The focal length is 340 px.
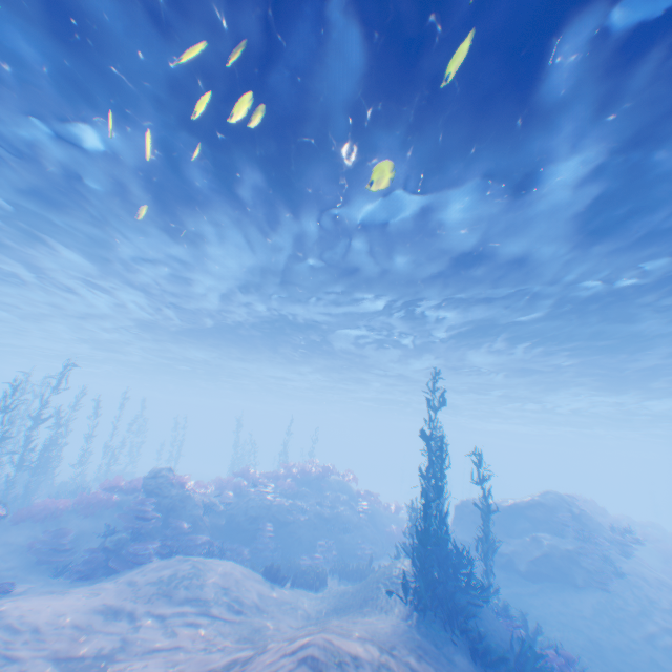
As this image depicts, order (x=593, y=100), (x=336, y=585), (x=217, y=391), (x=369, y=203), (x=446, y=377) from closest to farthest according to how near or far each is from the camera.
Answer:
1. (x=593, y=100)
2. (x=369, y=203)
3. (x=336, y=585)
4. (x=446, y=377)
5. (x=217, y=391)

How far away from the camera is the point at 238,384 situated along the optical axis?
160ft

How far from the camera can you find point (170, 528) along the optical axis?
13648 millimetres

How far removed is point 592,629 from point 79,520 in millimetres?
21203

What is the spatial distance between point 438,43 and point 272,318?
16431 mm

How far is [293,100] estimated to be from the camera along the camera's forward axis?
749 cm

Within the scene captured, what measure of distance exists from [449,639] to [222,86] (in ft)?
45.5

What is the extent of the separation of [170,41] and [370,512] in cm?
2429

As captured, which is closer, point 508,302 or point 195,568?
point 195,568

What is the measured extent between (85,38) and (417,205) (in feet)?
27.8

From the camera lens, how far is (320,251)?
43.0ft

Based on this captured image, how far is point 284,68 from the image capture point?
271 inches

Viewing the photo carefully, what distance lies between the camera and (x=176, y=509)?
49.2 ft

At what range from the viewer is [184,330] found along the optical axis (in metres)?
25.6

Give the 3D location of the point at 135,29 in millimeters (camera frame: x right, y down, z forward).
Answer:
(-3893, -5957, 6539)

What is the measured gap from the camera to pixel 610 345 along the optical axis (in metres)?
18.5

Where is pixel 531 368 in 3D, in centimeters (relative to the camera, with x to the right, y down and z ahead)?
(1403, 229, 2408)

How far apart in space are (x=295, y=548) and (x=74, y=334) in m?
28.5

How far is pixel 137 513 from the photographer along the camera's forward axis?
13.4 metres

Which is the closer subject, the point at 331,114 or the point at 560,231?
the point at 331,114

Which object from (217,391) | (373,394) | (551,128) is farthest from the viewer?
(217,391)

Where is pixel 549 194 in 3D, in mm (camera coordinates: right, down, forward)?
(5808, -3839, 9133)

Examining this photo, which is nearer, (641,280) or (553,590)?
(641,280)
